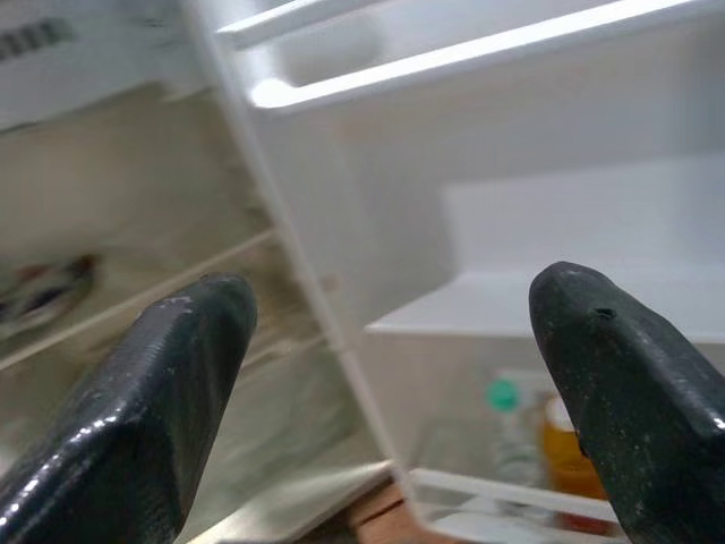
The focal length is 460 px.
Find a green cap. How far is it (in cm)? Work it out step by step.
Pixel: (502, 393)
Endpoints: (487, 396), (518, 396)
Span in pixels = 518 − 487 = 31 px
Actual span ≈ 3.0 cm
Distance from the camera = focal length × actual span ÷ span in pixels = 460 × 3.0 ÷ 31 = 44.5 cm
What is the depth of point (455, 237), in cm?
41.2
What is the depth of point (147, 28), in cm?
45.2
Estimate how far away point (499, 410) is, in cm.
48.1
